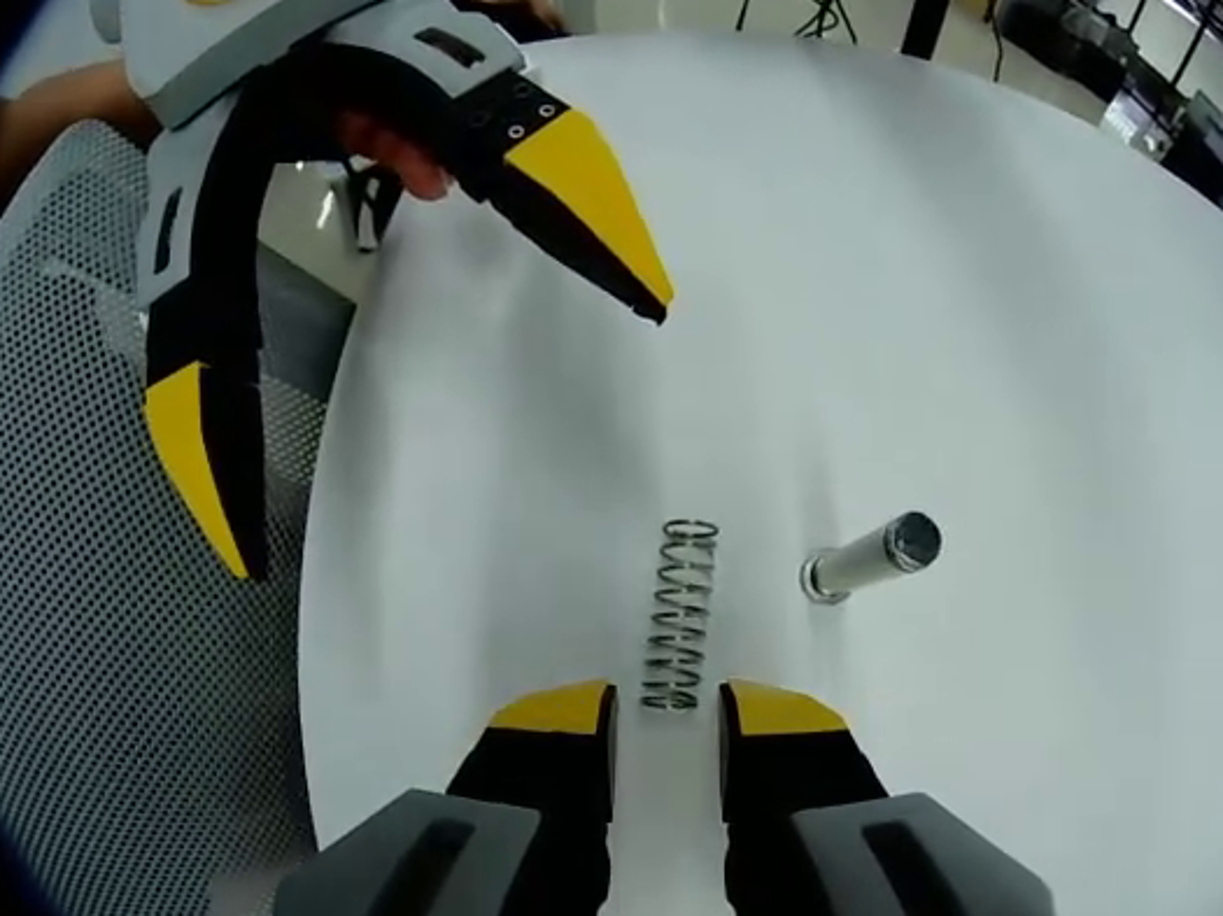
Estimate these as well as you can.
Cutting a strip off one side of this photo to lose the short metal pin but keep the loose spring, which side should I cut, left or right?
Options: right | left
right
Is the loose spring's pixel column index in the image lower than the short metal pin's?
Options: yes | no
yes
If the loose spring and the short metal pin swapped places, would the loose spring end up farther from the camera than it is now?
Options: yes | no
no
